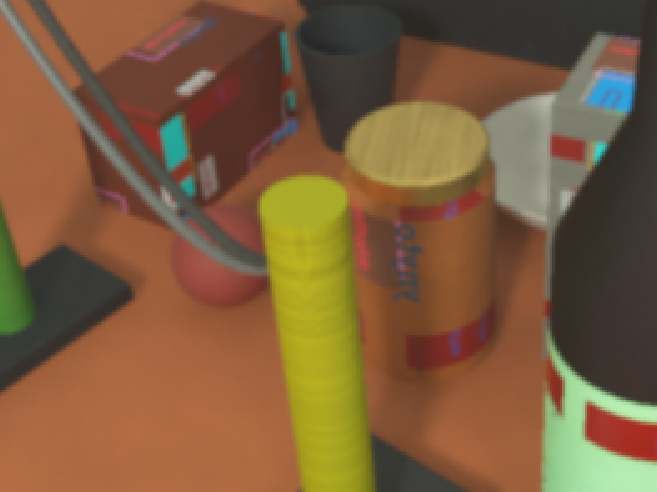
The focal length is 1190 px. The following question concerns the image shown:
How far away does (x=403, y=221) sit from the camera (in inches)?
20.92

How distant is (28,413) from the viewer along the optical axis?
613 millimetres

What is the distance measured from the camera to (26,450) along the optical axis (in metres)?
0.593

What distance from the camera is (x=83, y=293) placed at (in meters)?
0.658

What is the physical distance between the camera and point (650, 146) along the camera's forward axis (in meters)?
0.345

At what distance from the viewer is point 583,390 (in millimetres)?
393

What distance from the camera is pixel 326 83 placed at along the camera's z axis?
2.386 feet
